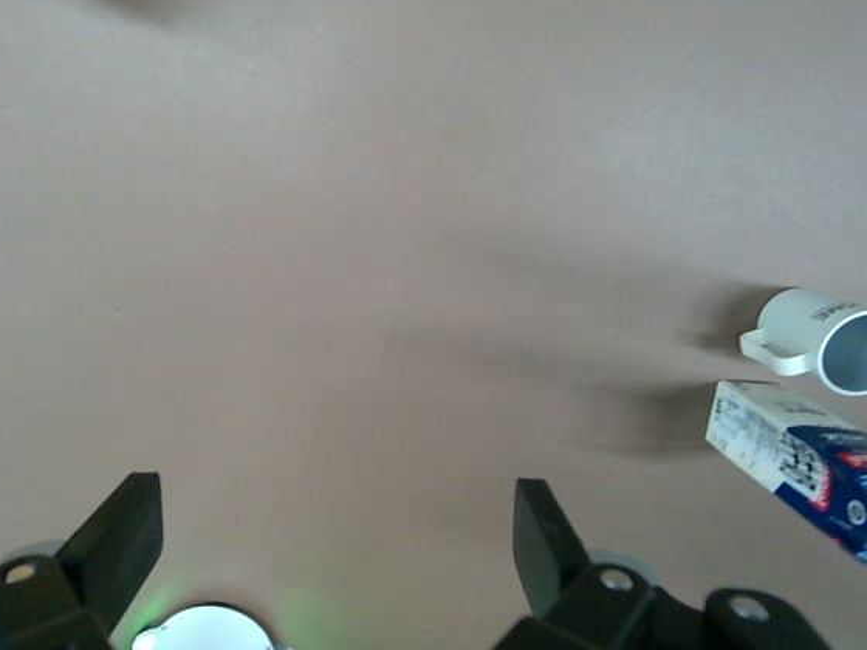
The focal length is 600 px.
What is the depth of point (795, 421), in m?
0.55
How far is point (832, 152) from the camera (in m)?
0.59
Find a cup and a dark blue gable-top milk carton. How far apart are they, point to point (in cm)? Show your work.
Cup: at (810, 331), depth ≈ 55.7 cm
Dark blue gable-top milk carton: at (802, 452), depth ≈ 52.1 cm
Gap in the image plane ≈ 10.8 cm
Depth gap = 55.7 − 52.1 = 3.6 cm
Distance = √(gap in the image plane² + depth gap²) = √(10.8² + 3.6²) = 11.4 cm
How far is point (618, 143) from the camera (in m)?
0.59
